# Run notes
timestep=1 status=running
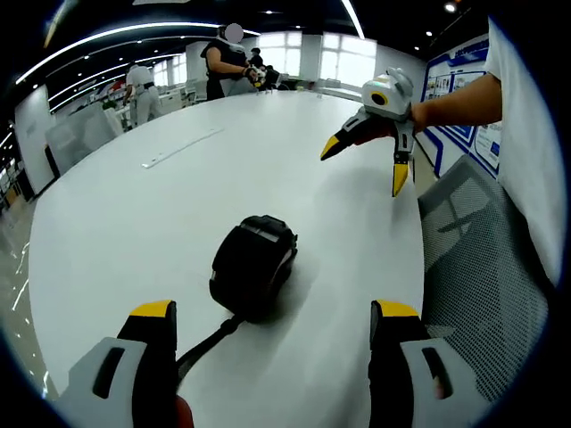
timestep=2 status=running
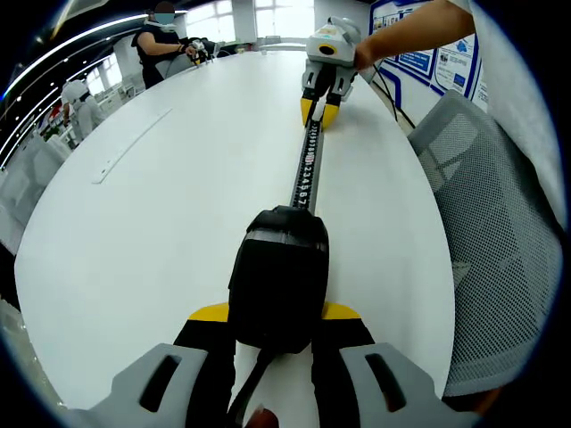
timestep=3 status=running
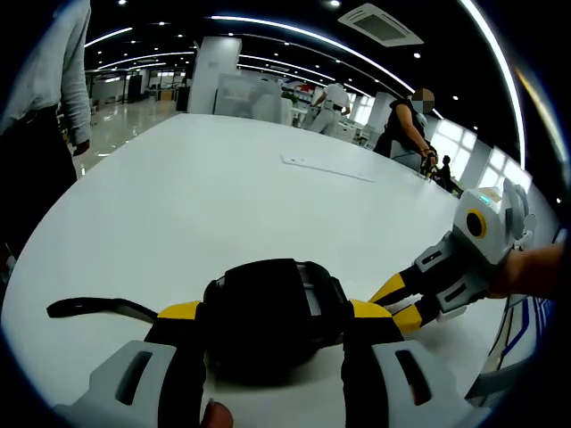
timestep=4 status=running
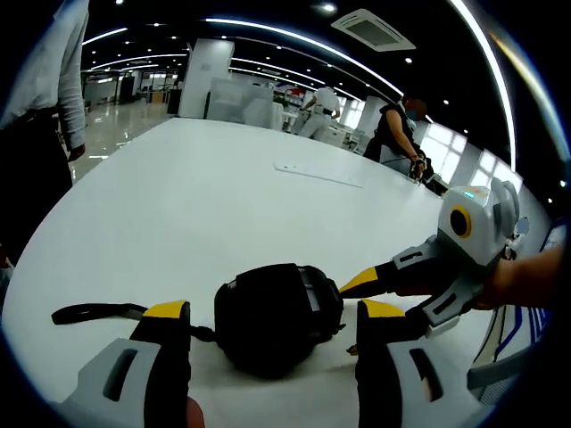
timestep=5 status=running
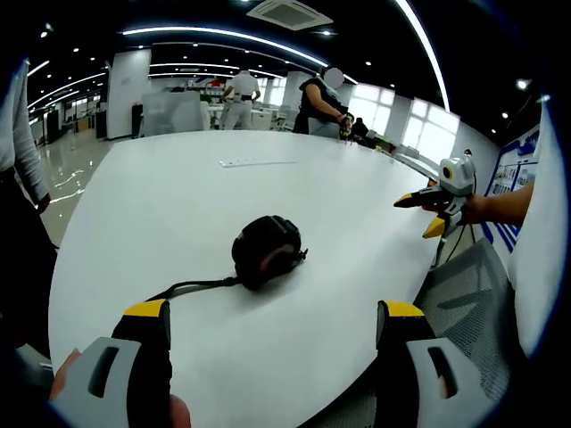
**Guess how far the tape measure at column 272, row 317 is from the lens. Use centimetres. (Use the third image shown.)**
around 7.3 cm

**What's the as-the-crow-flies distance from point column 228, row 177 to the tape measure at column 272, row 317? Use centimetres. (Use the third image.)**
around 29.5 cm

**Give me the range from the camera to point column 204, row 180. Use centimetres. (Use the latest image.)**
around 45.3 cm

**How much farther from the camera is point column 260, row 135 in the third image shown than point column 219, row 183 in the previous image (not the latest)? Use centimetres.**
31.1 cm

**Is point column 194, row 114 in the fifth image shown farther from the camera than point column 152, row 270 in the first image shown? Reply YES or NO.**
YES

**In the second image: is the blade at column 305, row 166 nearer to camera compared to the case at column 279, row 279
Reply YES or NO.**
NO

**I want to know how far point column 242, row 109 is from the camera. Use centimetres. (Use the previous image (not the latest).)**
around 102.4 cm

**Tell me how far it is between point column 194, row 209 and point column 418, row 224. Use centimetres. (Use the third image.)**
around 49.1 cm

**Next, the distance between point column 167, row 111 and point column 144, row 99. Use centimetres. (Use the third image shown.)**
around 115.9 cm

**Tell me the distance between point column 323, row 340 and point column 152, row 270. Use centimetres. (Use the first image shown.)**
around 21.0 cm

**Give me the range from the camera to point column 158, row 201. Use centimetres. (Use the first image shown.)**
around 28.2 cm

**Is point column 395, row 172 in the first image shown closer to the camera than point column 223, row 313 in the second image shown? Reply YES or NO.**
NO

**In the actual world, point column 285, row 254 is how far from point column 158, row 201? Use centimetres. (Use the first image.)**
around 26.7 cm

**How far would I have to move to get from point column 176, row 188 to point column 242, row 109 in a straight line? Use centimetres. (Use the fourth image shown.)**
around 96.4 cm

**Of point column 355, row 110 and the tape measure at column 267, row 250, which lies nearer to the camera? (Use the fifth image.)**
the tape measure at column 267, row 250

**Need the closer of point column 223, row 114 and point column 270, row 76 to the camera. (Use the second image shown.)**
point column 223, row 114

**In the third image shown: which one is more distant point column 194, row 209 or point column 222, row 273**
point column 194, row 209

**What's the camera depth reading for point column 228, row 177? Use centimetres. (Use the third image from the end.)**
around 32.8 cm

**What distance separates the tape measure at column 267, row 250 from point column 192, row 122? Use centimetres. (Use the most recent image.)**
around 122.5 cm

